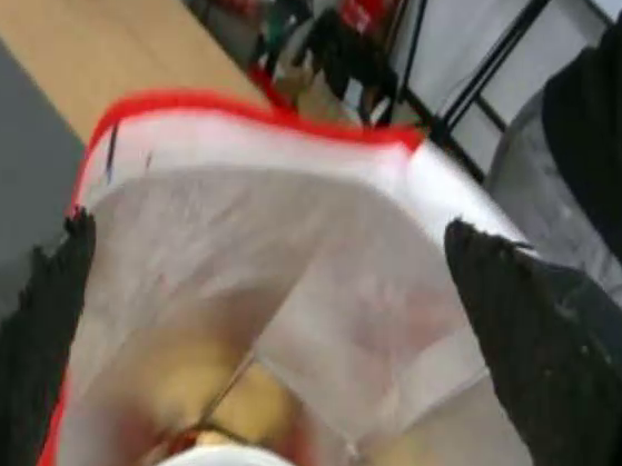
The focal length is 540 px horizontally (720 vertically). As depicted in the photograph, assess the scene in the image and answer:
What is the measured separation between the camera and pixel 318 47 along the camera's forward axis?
205.6cm

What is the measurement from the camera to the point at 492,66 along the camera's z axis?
187.4cm

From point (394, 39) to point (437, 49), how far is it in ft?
1.084

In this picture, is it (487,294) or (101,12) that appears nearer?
(487,294)

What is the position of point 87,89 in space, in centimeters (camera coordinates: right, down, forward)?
(-24.4, -11.8, 56.3)

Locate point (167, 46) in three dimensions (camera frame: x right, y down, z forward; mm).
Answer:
(-184, -179, 673)

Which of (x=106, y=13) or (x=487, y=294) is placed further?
(x=106, y=13)

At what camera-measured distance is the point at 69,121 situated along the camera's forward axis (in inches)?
20.71

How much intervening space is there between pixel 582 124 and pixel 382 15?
5.930 feet

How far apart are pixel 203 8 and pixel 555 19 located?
192.0cm

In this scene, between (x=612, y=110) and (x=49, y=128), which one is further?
(x=612, y=110)

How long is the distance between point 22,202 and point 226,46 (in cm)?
62.7

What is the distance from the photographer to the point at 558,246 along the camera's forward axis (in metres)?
0.817

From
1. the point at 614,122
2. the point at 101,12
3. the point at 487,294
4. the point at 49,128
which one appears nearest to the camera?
the point at 487,294

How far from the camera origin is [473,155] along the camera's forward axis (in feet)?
9.228

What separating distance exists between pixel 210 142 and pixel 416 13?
2328mm

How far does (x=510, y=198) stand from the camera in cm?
86.7

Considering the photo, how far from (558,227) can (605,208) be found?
59mm

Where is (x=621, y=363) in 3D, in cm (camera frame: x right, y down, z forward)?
(5.1, 1.6, 9.7)

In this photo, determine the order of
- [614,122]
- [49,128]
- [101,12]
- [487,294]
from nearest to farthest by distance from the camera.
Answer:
[487,294]
[49,128]
[101,12]
[614,122]

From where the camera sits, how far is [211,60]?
0.714 meters

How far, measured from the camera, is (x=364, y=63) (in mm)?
2217

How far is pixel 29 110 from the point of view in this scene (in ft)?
1.643
